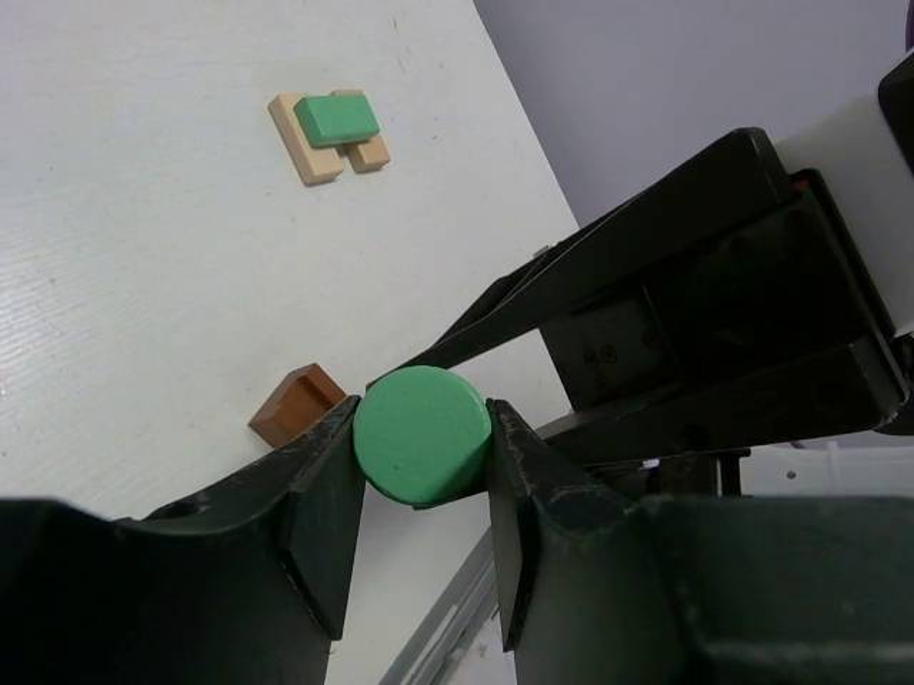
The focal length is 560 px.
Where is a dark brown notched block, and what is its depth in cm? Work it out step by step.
Location: (306, 393)
Opposite edges: (262, 437), (327, 375)
Span in the image = √((327 − 262)² + (437 − 375)²) = 90 px
Physical span ≈ 5.1 cm
Depth = focal length × physical span ÷ span in the image = 560 × 5.1 ÷ 90 = 31.7 cm
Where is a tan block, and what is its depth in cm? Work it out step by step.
Location: (319, 164)
Opposite edges: (284, 94), (327, 180)
Span in the image = √((327 − 284)² + (180 − 94)²) = 96 px
Physical span ≈ 6.3 cm
Depth = focal length × physical span ÷ span in the image = 560 × 6.3 ÷ 96 = 36.8 cm
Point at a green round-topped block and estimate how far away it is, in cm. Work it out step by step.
Location: (423, 424)
Opposite edges: (422, 367), (422, 504)
Span in the image = 504 − 367 = 137 px
Physical span ≈ 2.9 cm
Depth = focal length × physical span ÷ span in the image = 560 × 2.9 ÷ 137 = 11.9 cm
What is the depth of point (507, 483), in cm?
9.2
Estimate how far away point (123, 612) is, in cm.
4.3
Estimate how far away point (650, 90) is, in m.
0.633
